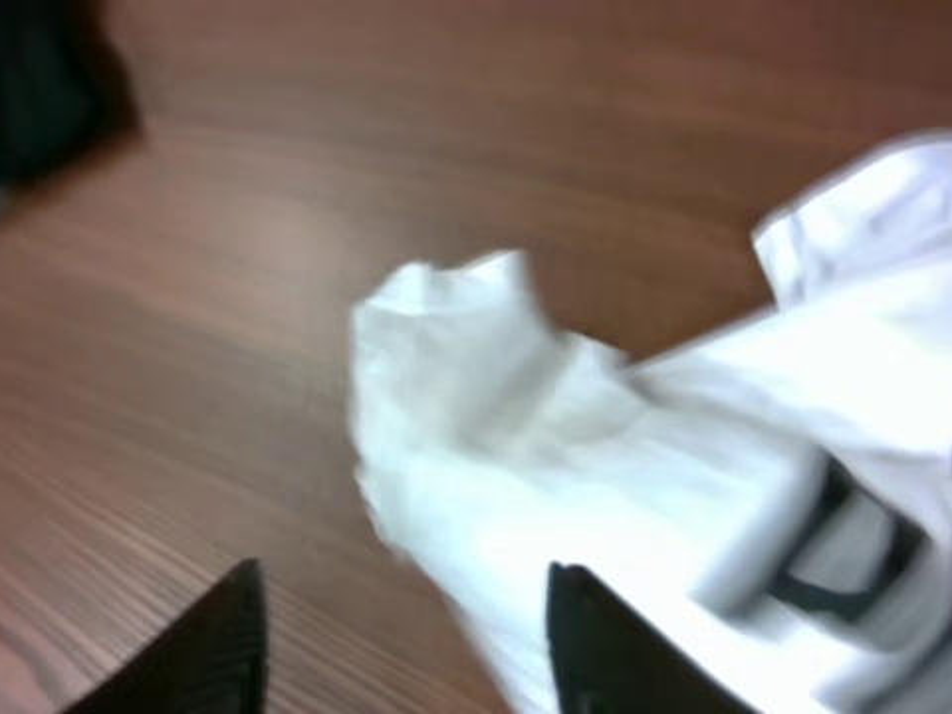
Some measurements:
Q: How far is the white fabric near [550, 455] from the end effector fingertips, in cm?
A: 20.1 cm
